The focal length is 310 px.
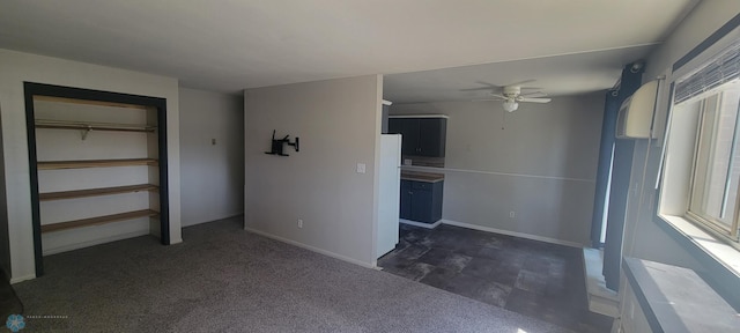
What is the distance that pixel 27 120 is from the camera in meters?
2.98

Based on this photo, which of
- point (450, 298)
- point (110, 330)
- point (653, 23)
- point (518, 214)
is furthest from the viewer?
point (518, 214)

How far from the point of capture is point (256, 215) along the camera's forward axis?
4781mm

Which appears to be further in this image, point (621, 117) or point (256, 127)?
point (256, 127)

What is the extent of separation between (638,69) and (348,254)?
3.39 meters

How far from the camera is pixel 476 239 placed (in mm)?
4926

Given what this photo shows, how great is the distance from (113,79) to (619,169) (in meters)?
5.30

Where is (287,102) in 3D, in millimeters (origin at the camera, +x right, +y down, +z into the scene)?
(-1139, -884, 4246)

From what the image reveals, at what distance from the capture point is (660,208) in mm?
1833

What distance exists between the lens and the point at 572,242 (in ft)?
15.6

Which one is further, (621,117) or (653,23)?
(621,117)

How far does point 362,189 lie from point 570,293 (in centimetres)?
247

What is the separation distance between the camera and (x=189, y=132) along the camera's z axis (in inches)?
196

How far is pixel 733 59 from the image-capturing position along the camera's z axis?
119 centimetres

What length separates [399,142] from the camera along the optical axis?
4.32 m

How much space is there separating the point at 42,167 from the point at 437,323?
428cm

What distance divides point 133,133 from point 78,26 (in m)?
2.54

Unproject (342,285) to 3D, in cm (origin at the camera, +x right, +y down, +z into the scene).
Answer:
(-28, 122, 318)

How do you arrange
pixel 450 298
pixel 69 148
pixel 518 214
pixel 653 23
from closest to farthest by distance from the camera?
pixel 653 23 → pixel 450 298 → pixel 69 148 → pixel 518 214

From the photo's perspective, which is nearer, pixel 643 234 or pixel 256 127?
pixel 643 234

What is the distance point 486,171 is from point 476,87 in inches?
73.3

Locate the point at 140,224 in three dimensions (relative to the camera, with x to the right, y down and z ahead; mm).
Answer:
(-3359, 854, 4512)

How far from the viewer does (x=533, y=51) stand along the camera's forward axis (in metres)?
2.41
